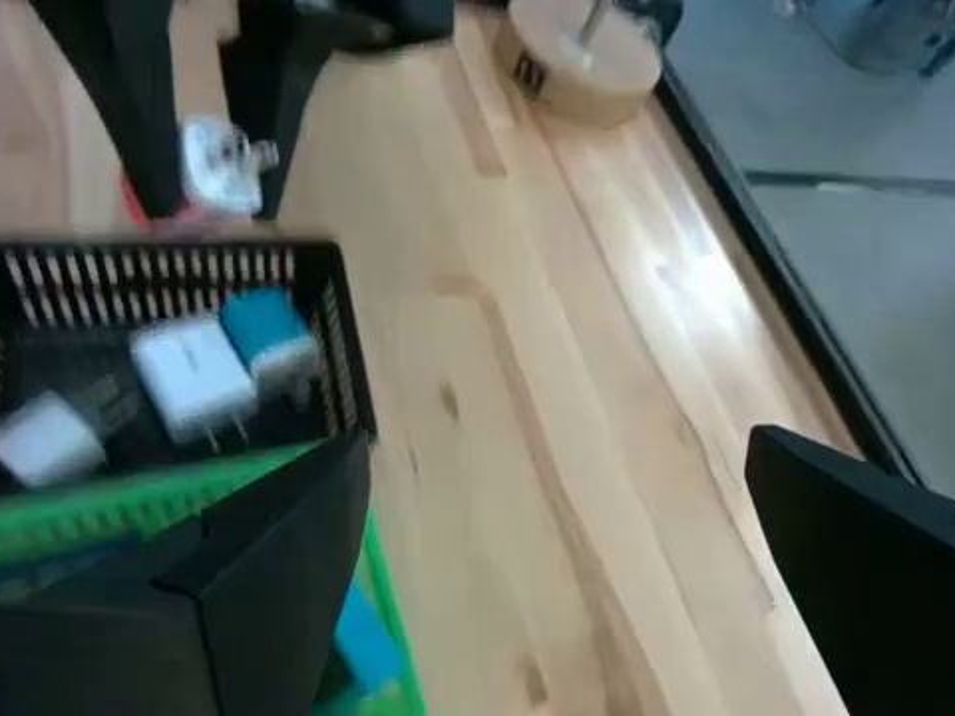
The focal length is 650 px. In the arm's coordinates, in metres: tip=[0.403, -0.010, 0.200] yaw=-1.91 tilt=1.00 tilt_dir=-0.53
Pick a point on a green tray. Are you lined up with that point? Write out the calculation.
Green tray: at (30, 528)
Going straight down, the gripper lands at: (400, 669)
Error right in the image ≈ -0.135 m
Error up in the image ≈ 0.028 m
Image right, in the arm's axes = (cos(yaw), sin(yaw)) = (cos(-1.91), sin(-1.91)) = (-0.333, -0.943)
Image up, in the arm's axes = (-sin(yaw), cos(yaw)) = (0.943, -0.333)
Move = error right × image right + error up × image up = -0.135 × (-0.333, -0.943) + 0.028 × (0.943, -0.333) = (0.071, 0.118) m
Target = tip + move = (0.403, -0.010) + (0.071, 0.118) = (0.474, 0.108) m
Length of the move = √(0.071² + 0.118²) = 0.138 m
Lined up (within 0.02 m)? 0.138 ≥ 0.02, so no
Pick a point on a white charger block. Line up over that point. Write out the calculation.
White charger block: at (197, 384)
Going straight down, the gripper lands at: (400, 669)
Error right in the image ≈ -0.104 m
Error up in the image ≈ 0.101 m
Image right, in the arm's axes = (cos(yaw), sin(yaw)) = (cos(-1.91), sin(-1.91)) = (-0.333, -0.943)
Image up, in the arm's axes = (-sin(yaw), cos(yaw)) = (0.943, -0.333)
Move = error right × image right + error up × image up = -0.104 × (-0.333, -0.943) + 0.101 × (0.943, -0.333) = (0.130, 0.064) m
Target = tip + move = (0.403, -0.010) + (0.130, 0.064) = (0.533, 0.054) m
Length of the move = √(0.130² + 0.064²) = 0.145 m
Lined up before moving (within 0.02 m)? 0.145 ≥ 0.02, so no
